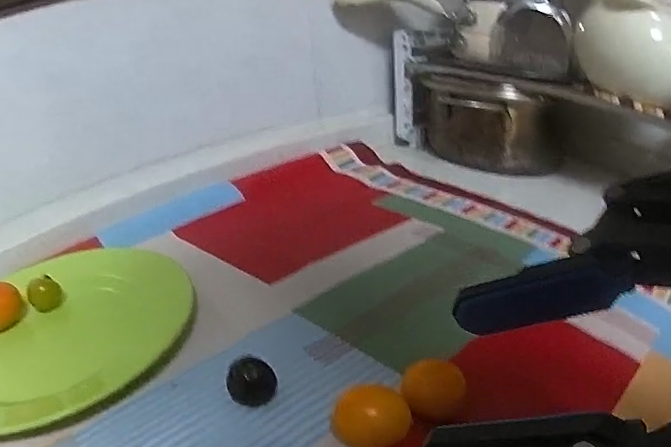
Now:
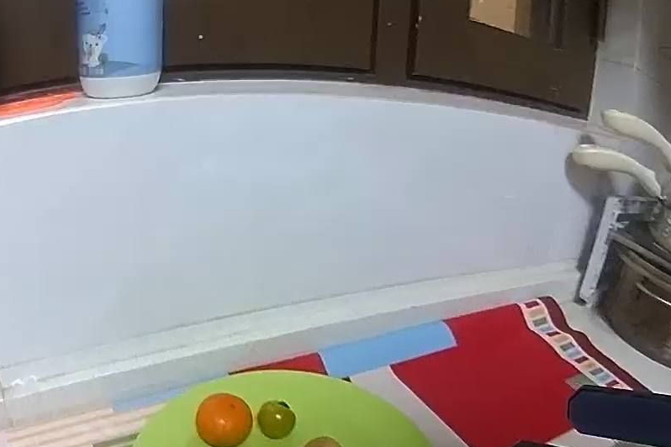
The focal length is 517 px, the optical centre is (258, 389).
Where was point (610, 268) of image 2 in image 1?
[420, 101]
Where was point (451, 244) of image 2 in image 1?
[217, 109]
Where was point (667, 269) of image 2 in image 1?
[471, 77]
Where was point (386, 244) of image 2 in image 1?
[142, 123]
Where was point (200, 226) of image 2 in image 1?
out of view
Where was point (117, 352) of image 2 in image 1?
out of view
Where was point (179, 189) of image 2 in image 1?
out of view
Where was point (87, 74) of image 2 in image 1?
out of view
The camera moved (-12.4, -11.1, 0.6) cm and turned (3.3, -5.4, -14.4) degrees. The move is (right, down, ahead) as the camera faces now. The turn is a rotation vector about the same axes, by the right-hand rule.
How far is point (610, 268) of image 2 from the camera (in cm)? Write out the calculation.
Match in image 1: (420, 101)
Lens distortion: too large to triangulate
Depth by eye ≈ 55.8 cm
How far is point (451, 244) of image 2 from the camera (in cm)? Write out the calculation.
Match in image 1: (217, 109)
Lens distortion: too large to triangulate
Depth by eye ≈ 48.9 cm
